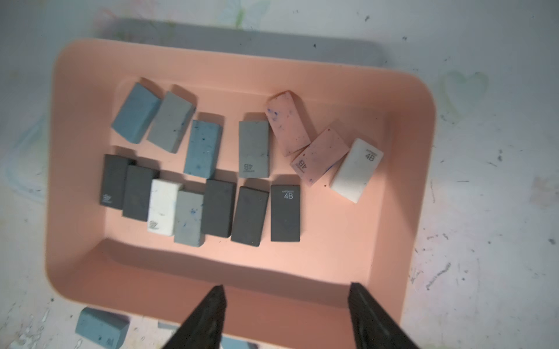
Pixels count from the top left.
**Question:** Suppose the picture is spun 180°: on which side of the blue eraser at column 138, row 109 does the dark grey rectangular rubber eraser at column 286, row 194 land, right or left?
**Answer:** left

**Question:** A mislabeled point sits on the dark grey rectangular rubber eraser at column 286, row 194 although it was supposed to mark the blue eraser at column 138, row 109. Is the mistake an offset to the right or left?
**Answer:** right

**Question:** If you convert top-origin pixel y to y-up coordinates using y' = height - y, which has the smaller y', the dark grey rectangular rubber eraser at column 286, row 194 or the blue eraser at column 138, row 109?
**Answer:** the dark grey rectangular rubber eraser

